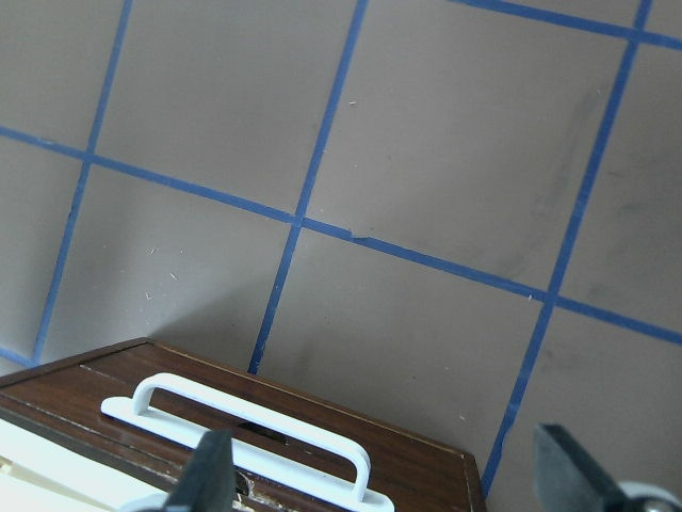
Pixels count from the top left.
### For this image, determine the depth of the point at x=338, y=325. [centimetres]
47.5 cm.

### is the point at x=164, y=284 behind the point at x=340, y=489 depth-wise
Yes.

### I want to know how far the point at x=522, y=274 is from the camera. [centimetres]
44.3 cm.

### What's the spatial distance between the point at x=338, y=325 and the point at x=163, y=299? [centimetres]
18.4 cm.

### How far off is the point at x=510, y=82 from whoever took this picture? [centimetres]
44.1 cm.

### Compute the depth of the point at x=184, y=170 in camera coordinates. [centimetres]
50.1 cm.

